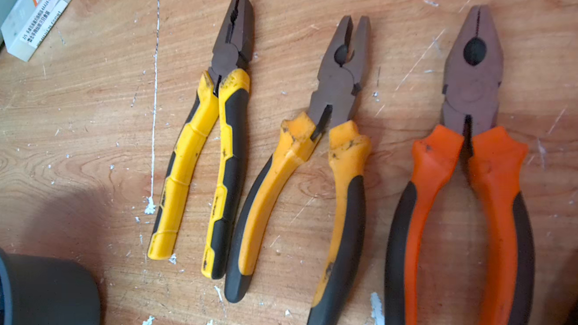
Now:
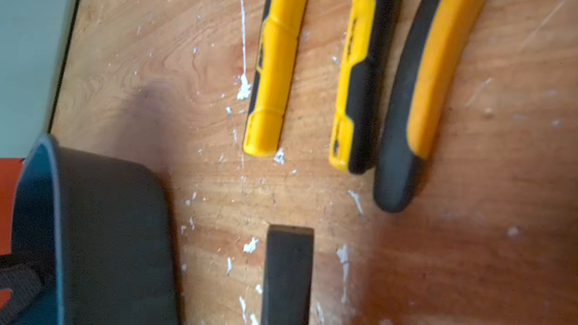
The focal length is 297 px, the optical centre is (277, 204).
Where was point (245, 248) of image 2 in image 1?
[143, 323]
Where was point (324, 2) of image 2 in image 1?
[205, 169]
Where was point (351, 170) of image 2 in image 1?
[213, 277]
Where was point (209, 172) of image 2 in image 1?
[117, 263]
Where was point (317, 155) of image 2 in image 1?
[197, 261]
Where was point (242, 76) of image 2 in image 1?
[150, 198]
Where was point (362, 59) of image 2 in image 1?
[220, 218]
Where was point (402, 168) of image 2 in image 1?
[236, 282]
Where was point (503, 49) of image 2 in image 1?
[284, 223]
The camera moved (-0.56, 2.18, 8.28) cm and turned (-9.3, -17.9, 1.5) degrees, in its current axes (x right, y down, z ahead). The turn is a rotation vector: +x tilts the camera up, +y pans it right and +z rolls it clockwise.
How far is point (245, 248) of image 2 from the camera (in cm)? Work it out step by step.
Match in image 1: (143, 323)
Lens distortion: small, but non-square pixels can throw off triangulation
Estimated depth ≈ 15.2 cm
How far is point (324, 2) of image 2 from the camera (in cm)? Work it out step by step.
Match in image 1: (205, 169)
Lens distortion: small, but non-square pixels can throw off triangulation
Estimated depth ≈ 12.3 cm
